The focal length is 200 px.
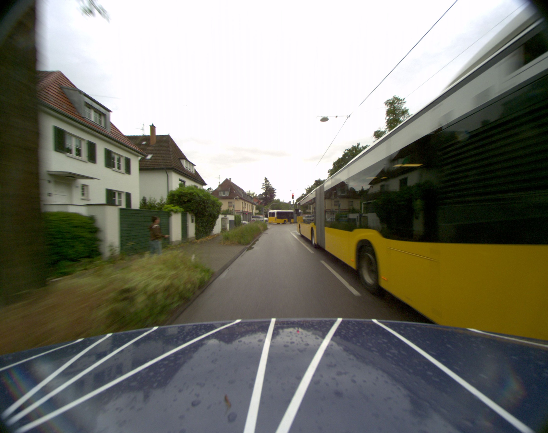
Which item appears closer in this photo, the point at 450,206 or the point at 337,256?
the point at 450,206

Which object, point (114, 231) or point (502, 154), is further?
point (114, 231)

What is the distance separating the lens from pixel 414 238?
3.36 m

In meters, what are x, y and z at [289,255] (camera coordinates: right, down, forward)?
(0.66, 1.69, 8.44)

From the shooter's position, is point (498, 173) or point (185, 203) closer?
point (498, 173)

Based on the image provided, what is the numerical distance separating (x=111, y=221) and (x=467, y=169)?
8665mm

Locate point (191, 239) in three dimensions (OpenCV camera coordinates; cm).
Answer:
(-534, 150, 1277)

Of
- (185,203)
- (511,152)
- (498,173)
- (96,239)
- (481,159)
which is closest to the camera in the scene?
(511,152)

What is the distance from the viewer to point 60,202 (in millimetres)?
10823

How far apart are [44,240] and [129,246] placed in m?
2.82

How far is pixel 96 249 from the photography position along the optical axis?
6132 millimetres

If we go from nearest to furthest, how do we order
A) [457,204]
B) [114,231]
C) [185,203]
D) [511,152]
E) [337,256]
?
[511,152] → [457,204] → [337,256] → [114,231] → [185,203]

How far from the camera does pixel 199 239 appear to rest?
13718mm

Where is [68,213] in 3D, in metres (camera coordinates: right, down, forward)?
(-10.46, -0.14, 10.01)

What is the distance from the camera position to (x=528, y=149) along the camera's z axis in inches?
53.4

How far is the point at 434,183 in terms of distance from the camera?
2.19 metres

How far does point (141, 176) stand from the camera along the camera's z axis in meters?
22.0

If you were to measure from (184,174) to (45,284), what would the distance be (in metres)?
21.4

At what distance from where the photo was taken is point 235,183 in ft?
225

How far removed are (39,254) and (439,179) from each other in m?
7.83

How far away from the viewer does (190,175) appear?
25.9 m

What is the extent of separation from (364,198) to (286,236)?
30.3 ft

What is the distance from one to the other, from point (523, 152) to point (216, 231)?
17.8m
